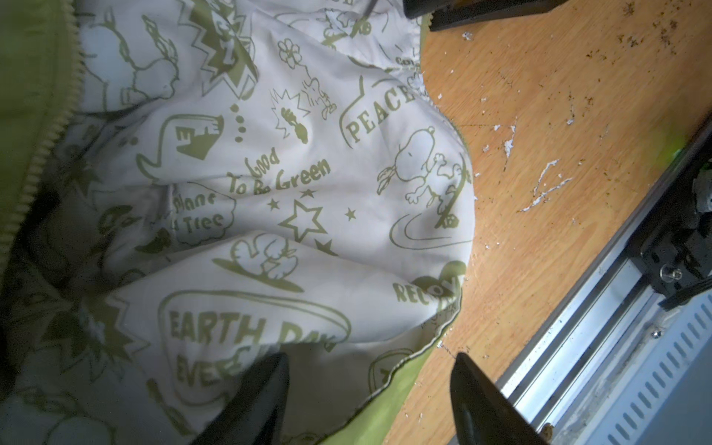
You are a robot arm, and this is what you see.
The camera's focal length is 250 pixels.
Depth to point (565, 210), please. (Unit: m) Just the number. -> 0.21
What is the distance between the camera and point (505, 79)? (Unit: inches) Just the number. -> 8
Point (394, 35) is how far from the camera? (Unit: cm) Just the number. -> 17
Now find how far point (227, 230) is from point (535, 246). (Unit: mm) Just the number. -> 228
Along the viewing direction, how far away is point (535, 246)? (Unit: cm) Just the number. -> 21
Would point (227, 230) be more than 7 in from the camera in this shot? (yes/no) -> No
